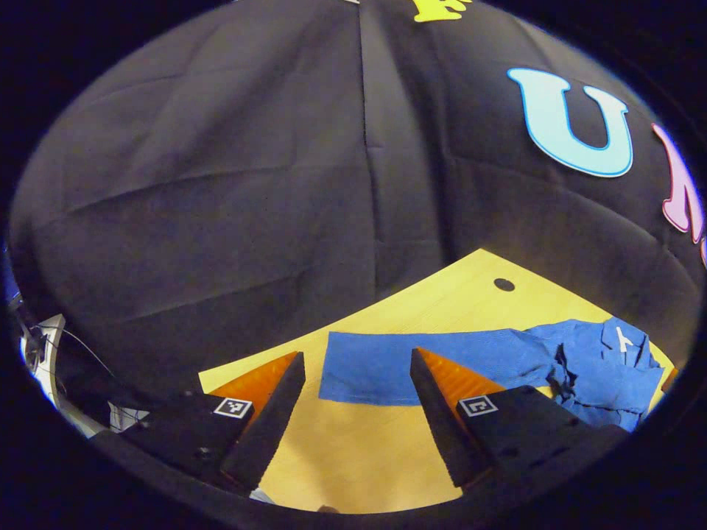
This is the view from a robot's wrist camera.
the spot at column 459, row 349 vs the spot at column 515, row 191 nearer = spot at column 459, row 349
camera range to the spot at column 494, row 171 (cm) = 48.5
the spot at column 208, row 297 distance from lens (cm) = 56.5
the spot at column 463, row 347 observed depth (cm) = 30.4
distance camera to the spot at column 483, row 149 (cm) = 47.8
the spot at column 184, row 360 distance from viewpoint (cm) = 56.0
